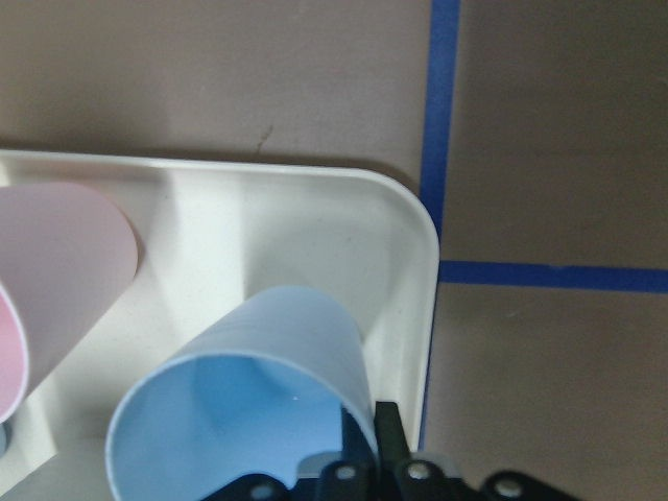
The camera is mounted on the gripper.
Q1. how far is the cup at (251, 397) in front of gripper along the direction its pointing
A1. Estimated 1.5 inches.

